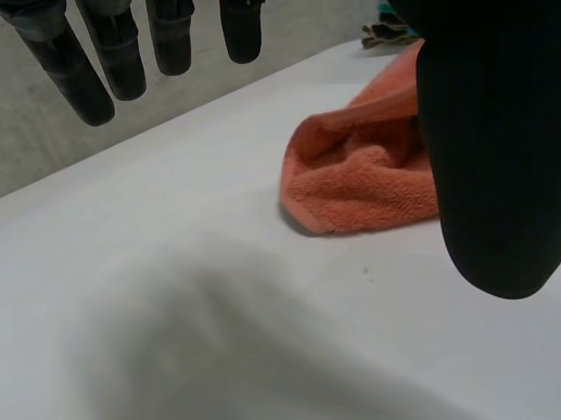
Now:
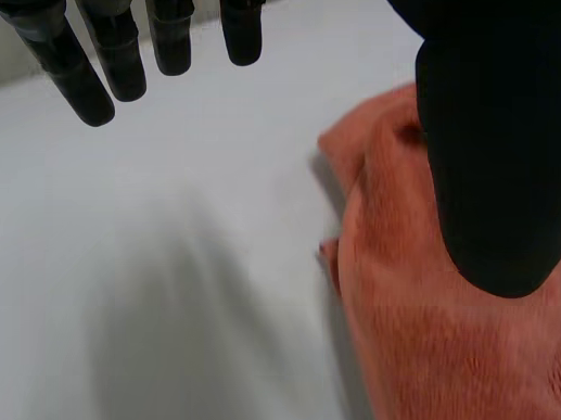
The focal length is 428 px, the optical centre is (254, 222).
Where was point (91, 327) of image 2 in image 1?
out of view
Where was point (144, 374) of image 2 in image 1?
out of view
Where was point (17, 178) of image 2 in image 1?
out of view
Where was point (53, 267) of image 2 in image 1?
out of view
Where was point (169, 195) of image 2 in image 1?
out of view
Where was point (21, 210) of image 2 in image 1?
out of view
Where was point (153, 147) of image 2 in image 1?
out of view
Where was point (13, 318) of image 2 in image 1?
out of view
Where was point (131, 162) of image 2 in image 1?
out of view
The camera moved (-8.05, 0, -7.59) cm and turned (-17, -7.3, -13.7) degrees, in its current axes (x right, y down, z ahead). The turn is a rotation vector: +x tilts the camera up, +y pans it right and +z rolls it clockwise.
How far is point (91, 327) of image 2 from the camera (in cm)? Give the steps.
Same point in image 1: out of view, so can't triangulate
Depth ≈ 23.8 cm
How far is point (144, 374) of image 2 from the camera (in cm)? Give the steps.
Same point in image 1: out of view, so can't triangulate
Depth ≈ 21.1 cm
